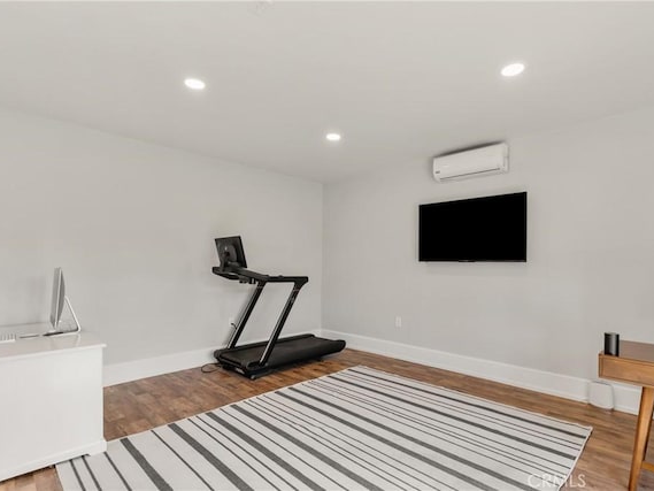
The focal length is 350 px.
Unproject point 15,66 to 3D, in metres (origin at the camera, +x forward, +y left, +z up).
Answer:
(2.31, 1.98, 1.14)

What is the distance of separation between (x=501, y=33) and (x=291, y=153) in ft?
8.31

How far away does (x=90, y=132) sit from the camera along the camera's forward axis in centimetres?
337

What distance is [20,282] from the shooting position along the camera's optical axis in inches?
118

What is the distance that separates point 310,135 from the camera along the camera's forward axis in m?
3.41

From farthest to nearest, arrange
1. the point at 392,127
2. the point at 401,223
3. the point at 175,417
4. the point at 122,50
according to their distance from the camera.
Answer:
the point at 401,223 → the point at 392,127 → the point at 175,417 → the point at 122,50

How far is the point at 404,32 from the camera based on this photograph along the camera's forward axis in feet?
6.06

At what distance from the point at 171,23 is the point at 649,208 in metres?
3.53

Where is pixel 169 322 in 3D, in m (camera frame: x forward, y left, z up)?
(3.81, 1.67, -0.82)

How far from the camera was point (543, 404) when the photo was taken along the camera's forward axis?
9.36ft

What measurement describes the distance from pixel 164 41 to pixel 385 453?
2.72 metres

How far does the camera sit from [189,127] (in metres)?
3.27

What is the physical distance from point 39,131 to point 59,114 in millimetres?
246

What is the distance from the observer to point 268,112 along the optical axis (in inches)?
114

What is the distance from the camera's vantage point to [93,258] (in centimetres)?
336

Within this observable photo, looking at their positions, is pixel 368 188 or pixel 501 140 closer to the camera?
pixel 501 140

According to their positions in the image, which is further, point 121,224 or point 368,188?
point 368,188

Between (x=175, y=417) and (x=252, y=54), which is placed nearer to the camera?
(x=252, y=54)

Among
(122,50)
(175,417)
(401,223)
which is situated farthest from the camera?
(401,223)

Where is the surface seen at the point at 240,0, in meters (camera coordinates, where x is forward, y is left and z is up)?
(1.65, 0.40, 1.14)

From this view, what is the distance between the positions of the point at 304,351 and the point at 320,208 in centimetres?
226

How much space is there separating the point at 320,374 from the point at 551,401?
212cm

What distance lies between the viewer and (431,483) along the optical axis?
6.03ft
